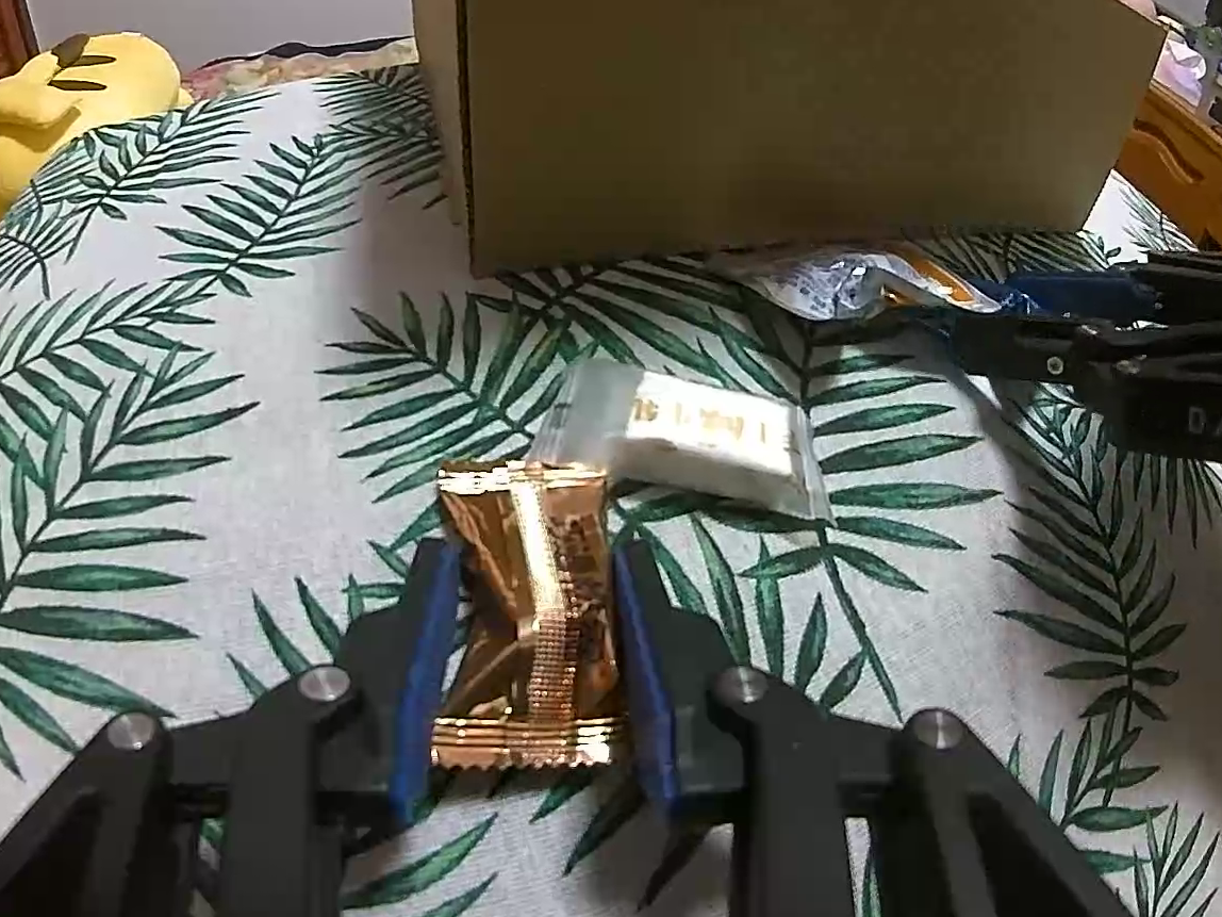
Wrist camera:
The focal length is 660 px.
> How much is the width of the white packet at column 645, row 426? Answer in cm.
2.5 centimeters
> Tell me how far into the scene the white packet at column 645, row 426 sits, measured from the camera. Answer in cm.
14.0 centimeters
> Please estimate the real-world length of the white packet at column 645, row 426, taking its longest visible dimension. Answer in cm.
6.4 centimeters
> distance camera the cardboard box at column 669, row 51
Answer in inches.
5.8 inches
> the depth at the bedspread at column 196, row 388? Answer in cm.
16.2 centimeters
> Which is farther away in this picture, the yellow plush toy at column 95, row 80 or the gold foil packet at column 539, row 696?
the yellow plush toy
